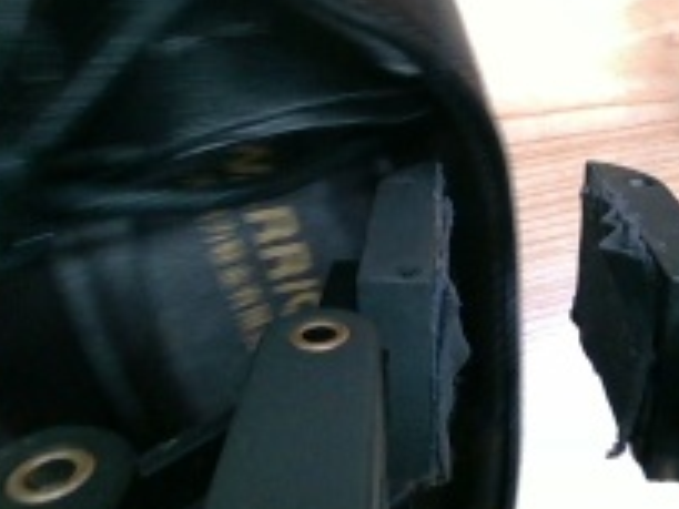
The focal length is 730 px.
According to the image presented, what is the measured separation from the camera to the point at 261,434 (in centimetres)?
6.3

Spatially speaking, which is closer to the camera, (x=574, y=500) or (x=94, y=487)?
(x=94, y=487)

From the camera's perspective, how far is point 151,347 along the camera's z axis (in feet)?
0.60

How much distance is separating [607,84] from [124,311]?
0.14m

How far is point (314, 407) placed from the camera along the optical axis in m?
0.07

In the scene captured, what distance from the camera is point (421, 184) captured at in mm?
102

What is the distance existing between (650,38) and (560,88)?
0.03 meters

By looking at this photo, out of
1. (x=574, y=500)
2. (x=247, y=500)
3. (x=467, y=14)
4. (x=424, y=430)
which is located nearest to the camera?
(x=247, y=500)

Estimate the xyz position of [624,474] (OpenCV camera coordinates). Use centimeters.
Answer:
(8.7, 6.8, 21.5)

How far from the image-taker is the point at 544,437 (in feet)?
0.69

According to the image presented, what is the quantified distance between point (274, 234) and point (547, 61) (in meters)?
0.09

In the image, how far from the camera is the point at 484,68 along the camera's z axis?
18.4 centimetres

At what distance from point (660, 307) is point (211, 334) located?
0.414ft

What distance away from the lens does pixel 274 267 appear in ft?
0.59

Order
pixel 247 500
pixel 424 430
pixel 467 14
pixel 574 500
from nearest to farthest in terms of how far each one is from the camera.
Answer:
pixel 247 500
pixel 424 430
pixel 467 14
pixel 574 500

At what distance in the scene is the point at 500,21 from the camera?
182mm

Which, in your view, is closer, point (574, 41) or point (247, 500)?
point (247, 500)

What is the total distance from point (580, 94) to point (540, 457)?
0.11 metres

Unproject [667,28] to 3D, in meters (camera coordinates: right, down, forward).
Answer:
(0.090, -0.062, 0.185)

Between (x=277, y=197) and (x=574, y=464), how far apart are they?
12.0cm

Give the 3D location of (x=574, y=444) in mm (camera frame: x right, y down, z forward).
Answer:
(70, 57, 211)

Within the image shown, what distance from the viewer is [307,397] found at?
0.07 m
